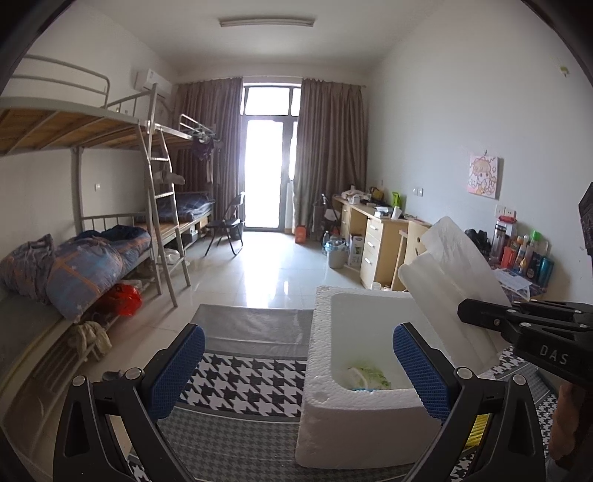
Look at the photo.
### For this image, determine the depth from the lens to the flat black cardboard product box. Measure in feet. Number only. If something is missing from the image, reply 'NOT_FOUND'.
NOT_FOUND

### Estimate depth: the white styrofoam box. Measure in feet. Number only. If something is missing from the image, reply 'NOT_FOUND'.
0.7

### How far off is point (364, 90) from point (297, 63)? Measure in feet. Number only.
4.1

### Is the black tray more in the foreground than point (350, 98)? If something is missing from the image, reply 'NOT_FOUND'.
NOT_FOUND

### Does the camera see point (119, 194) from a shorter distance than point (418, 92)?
no

